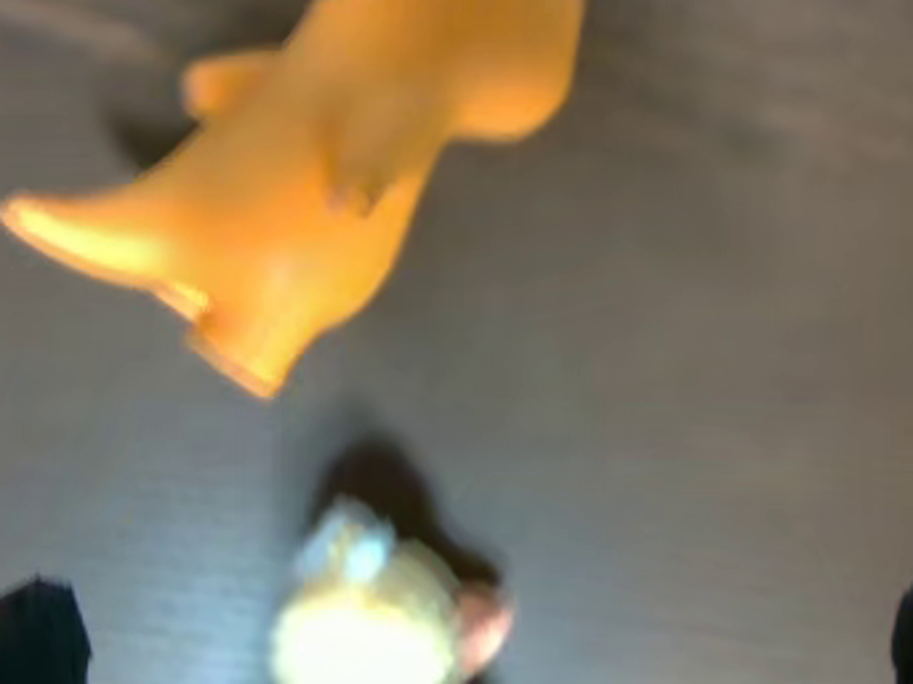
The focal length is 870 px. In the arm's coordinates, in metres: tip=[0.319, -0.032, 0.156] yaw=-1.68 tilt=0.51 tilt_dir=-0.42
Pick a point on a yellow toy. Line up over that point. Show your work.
Yellow toy: pixel (424, 59)
Going straight down, the gripper lands at: (382, 449)
Offset right in the image ≈ 0.004 m
Offset up in the image ≈ 0.097 m
Image right, in the arm's axes = (cos(yaw), sin(yaw)) = (cos(-1.68), sin(-1.68)) = (-0.109, -0.994)
Image up, in the arm's axes = (-sin(yaw), cos(yaw)) = (0.994, -0.109)
Move = offset right × image right + offset up × image up = 0.004 × (-0.109, -0.994) + 0.097 × (0.994, -0.109) = (0.096, -0.015) m
Goal = tip + move = (0.319, -0.032) + (0.096, -0.015) = (0.415, -0.047) m
Distance to move = √(0.096² + (-0.015)²) = 0.097 m
Already lined up (within 0.02 m)? 0.097 ≥ 0.02, so no
